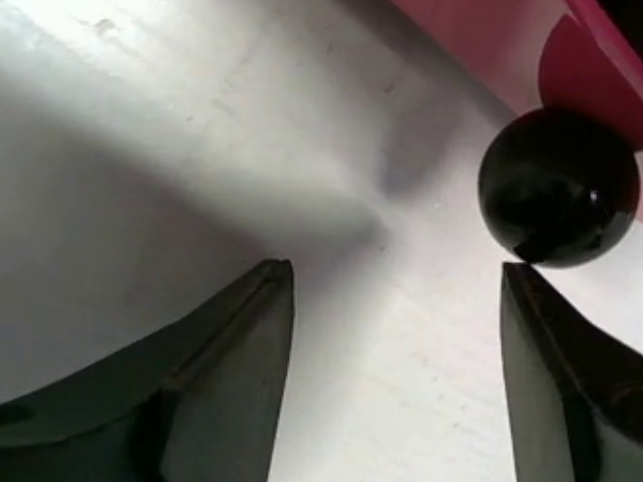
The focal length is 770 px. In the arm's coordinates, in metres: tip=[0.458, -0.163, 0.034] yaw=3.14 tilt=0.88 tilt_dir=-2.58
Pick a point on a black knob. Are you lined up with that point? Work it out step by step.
Black knob: pixel (558, 175)
Spot straight below the gripper: (335, 245)
Gap right in the image ≈ 0.012 m
Gap up in the image ≈ 0.027 m
Image right, in the arm's axes = (cos(yaw), sin(yaw)) = (cos(3.14), sin(3.14)) = (-1.000, 0.002)
Image up, in the arm's axes = (-sin(yaw), cos(yaw)) = (-0.002, -1.000)
Move = gap right · image right + gap up · image up = 0.012 · (-1.000, 0.002) + 0.027 · (-0.002, -1.000) = (-0.012, -0.027) m
Goal = tip + move = (0.458, -0.163) + (-0.012, -0.027) = (0.446, -0.190) m
Distance to move = √((-0.012)² + (-0.027)²) = 0.030 m
Lined up (within 0.02 m)? 0.030 ≥ 0.02, so no
